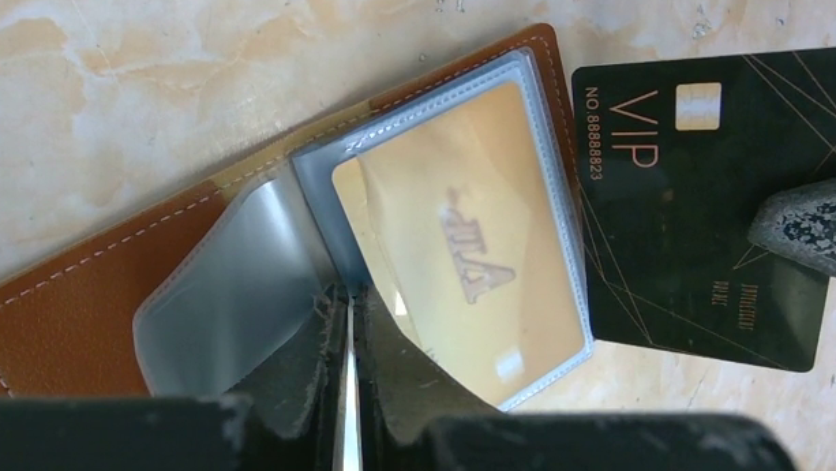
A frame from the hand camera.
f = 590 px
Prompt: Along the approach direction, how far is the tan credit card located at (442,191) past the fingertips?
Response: 0.018 m

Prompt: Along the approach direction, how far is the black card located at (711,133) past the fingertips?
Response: 0.019 m

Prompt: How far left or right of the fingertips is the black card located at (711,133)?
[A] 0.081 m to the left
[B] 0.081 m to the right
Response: [B] 0.081 m to the right

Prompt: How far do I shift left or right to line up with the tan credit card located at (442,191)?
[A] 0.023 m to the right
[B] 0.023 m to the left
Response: [A] 0.023 m to the right

